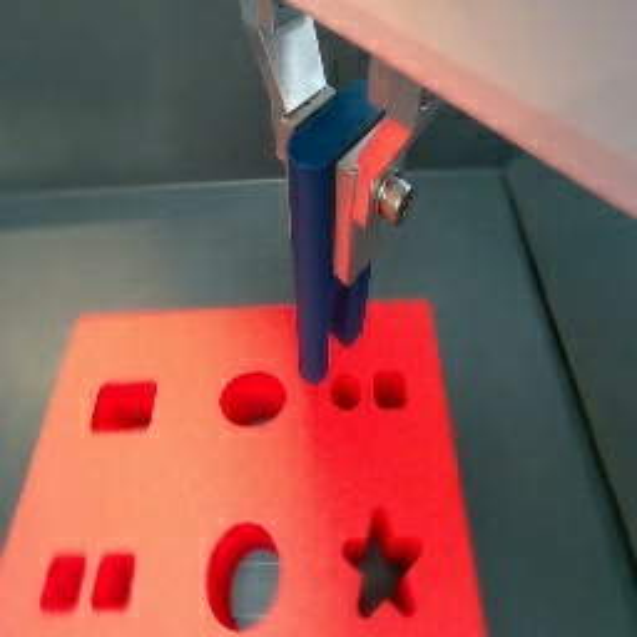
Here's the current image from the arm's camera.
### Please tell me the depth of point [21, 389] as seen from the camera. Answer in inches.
11.3 in

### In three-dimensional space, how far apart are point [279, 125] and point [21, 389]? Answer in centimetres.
27.6 cm

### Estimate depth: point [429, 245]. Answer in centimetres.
33.1 cm

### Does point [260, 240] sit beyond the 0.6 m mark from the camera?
no

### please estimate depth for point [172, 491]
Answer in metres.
0.200 m

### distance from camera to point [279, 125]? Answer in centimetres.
12.4 cm

